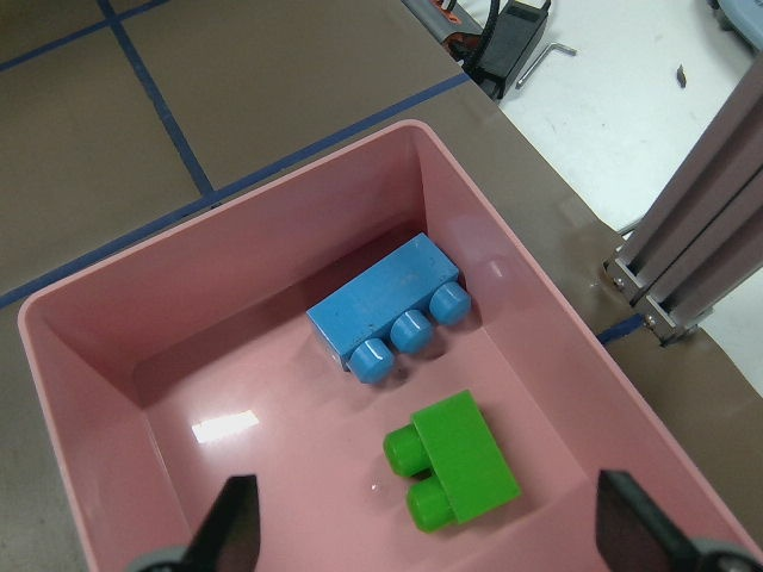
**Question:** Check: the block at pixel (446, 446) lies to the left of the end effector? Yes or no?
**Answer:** No.

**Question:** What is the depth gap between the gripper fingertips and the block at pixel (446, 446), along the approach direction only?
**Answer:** Still 14.2 cm.

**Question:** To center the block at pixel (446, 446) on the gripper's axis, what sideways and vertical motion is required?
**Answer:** Go 2.2 cm right and 4.7 cm down.

